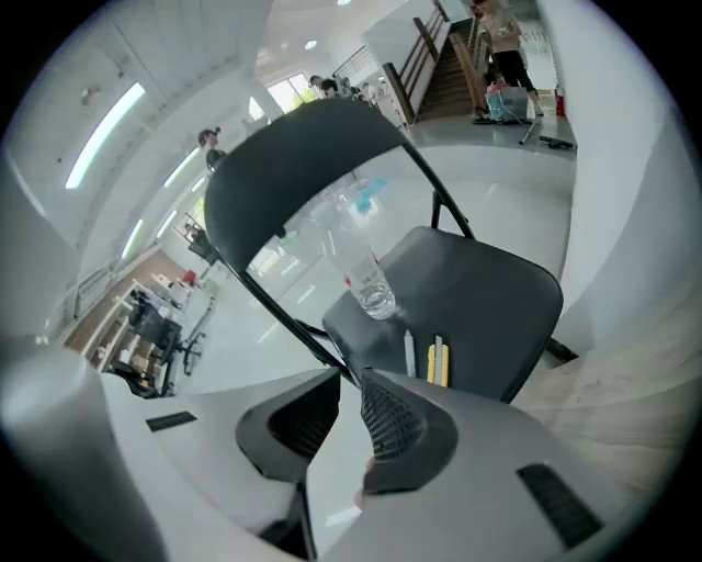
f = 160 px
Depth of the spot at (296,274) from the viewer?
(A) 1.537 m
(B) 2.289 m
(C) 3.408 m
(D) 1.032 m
A
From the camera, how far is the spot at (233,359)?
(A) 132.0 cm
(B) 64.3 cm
A
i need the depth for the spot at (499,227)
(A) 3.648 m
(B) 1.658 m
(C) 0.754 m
C
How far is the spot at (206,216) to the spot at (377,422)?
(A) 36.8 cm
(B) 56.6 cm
A
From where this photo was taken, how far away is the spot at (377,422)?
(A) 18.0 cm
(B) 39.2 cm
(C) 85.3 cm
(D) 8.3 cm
D
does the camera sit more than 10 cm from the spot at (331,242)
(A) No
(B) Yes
B
